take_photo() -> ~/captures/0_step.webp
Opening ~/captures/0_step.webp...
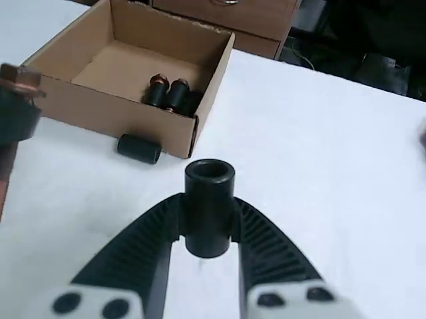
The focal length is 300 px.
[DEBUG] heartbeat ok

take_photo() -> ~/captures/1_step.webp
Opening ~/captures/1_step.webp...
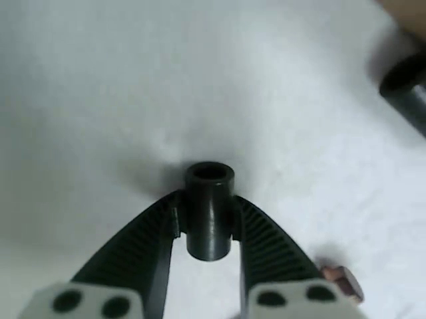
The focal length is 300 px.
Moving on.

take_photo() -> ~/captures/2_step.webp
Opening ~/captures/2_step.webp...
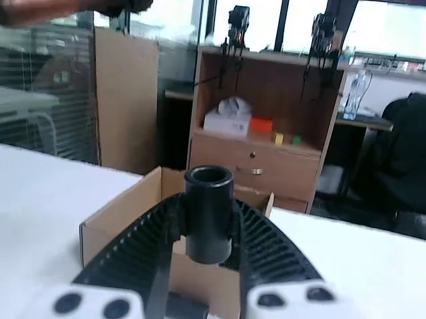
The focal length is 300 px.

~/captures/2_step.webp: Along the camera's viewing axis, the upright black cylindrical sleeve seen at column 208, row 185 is 121 mm out.
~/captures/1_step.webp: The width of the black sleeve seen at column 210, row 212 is 23 mm.
